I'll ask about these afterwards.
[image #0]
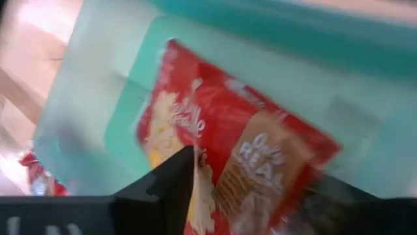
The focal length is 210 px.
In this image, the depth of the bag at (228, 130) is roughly 13.7 cm.
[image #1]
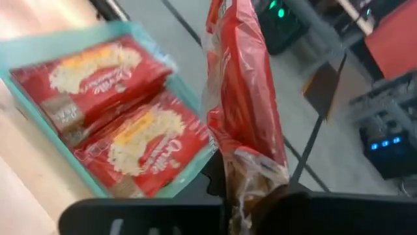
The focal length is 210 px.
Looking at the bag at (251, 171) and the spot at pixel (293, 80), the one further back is the spot at pixel (293, 80).
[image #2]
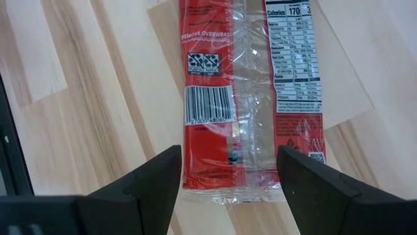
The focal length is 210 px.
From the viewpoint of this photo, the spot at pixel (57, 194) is 16.9 cm away.
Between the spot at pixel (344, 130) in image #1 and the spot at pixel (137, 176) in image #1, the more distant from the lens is the spot at pixel (344, 130) in image #1.
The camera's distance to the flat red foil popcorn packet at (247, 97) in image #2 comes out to 15.2 cm.
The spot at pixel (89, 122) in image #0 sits 27.6 cm from the camera.
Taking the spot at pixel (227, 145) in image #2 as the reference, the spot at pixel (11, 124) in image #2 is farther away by 3.5 cm.
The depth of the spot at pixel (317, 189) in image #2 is 7.4 cm.
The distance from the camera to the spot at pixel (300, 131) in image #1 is 181.9 cm.
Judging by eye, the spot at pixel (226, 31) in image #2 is 16.2 cm from the camera.
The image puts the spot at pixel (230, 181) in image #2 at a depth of 14.3 cm.
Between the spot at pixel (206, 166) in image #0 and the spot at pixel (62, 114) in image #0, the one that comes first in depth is the spot at pixel (206, 166) in image #0.
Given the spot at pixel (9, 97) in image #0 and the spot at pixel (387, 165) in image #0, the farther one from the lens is the spot at pixel (9, 97) in image #0.
